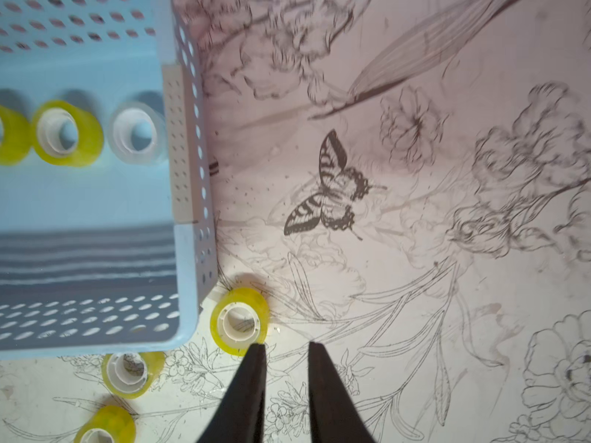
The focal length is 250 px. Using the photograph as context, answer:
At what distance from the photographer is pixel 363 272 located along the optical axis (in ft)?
0.72

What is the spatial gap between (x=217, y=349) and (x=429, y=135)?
0.832ft

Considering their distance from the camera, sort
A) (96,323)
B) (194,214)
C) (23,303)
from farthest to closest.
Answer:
(23,303)
(96,323)
(194,214)

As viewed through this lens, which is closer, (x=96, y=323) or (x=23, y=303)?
(x=96, y=323)

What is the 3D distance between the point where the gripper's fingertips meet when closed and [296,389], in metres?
0.16

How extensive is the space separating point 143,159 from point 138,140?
25 millimetres

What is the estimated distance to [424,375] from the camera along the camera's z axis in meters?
0.22

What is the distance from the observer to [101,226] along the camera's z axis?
0.709ft

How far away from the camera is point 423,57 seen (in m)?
0.21

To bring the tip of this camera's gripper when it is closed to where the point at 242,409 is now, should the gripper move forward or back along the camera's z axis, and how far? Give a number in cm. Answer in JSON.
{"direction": "back", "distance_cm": 3.2}

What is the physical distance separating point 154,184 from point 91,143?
0.189 feet

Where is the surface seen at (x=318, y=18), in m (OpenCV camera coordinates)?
(0.019, -0.158, 0.206)

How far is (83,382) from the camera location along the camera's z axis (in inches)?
8.97

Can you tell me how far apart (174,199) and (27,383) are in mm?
262

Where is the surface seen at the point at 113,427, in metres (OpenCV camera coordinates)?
(-0.161, 0.169, 0.215)

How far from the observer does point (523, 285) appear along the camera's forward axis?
21.7 cm

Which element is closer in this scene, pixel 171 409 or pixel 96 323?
pixel 96 323

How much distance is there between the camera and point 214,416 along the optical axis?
62 millimetres

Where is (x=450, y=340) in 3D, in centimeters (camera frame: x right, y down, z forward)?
(13.3, 9.6, 22.1)

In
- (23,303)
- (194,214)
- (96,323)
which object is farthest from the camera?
(23,303)

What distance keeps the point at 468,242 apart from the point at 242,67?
23.6 centimetres

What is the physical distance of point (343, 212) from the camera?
0.21 metres

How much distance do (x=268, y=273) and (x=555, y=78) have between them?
0.28 metres

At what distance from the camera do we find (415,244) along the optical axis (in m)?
0.22

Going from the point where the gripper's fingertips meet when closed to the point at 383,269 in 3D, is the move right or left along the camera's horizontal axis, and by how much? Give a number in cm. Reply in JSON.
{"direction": "right", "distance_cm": 7.8}

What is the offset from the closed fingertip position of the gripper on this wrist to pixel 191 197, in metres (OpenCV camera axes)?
(-0.054, -0.062, 0.038)

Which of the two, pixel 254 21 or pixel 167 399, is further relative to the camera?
pixel 167 399
